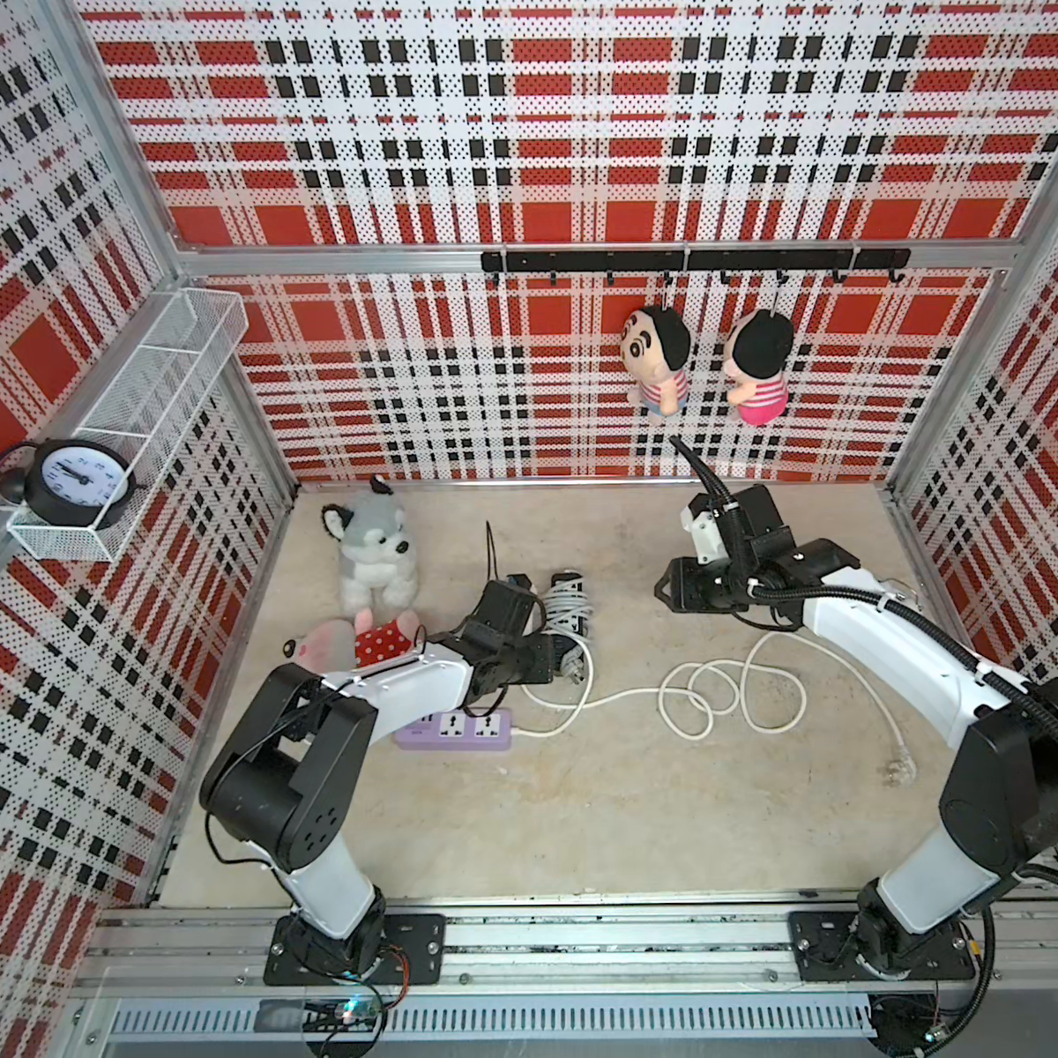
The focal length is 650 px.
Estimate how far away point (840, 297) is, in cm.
98.9
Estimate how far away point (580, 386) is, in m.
1.133
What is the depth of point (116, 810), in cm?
80.8
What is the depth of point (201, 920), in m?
0.780
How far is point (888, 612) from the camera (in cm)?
55.2
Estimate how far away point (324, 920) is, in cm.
59.8
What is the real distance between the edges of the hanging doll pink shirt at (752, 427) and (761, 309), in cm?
17.6
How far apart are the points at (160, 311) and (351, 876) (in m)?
0.747
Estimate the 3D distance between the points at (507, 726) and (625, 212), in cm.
72.8
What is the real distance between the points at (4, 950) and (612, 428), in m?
1.061
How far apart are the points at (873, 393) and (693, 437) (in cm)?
31.9
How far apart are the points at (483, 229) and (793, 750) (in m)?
0.845
